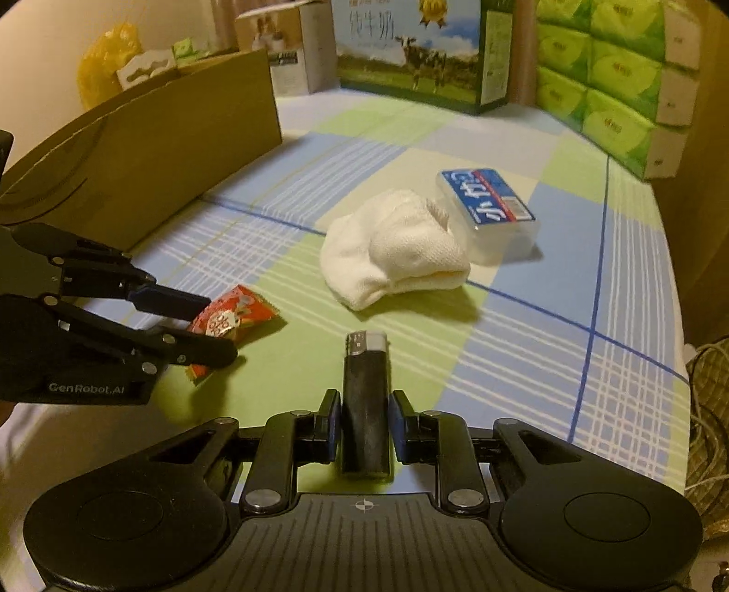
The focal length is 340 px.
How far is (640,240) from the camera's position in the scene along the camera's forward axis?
24.6 cm

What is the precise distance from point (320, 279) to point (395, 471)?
13.7 centimetres

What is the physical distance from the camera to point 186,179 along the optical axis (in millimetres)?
310

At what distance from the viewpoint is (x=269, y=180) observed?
34.0 centimetres

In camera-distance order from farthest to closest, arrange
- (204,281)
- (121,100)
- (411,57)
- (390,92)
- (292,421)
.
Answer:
(390,92) → (411,57) → (121,100) → (204,281) → (292,421)

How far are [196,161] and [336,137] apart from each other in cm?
17.4

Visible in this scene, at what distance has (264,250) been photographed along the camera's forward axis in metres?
0.262

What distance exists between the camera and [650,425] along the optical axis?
0.141 metres

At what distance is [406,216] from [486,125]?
322mm

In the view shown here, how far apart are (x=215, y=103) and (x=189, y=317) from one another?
0.237 m

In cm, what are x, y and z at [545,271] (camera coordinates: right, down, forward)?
(13.1, -1.9, 22.6)

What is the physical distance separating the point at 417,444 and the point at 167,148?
0.329m

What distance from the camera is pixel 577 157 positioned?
353mm

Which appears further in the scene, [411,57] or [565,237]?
[411,57]

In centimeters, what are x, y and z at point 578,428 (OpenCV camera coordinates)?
(11.5, 6.9, 15.0)

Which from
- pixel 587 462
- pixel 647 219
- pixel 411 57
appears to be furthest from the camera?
pixel 411 57

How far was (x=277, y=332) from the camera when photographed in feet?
0.682

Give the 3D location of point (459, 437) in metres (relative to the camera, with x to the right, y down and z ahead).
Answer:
(0.024, 0.036, 0.081)

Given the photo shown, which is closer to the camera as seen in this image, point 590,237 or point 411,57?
point 590,237

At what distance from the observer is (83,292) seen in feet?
0.487

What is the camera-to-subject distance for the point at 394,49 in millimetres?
435

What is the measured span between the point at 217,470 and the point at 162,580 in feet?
0.125

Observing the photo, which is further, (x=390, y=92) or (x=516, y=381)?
(x=390, y=92)
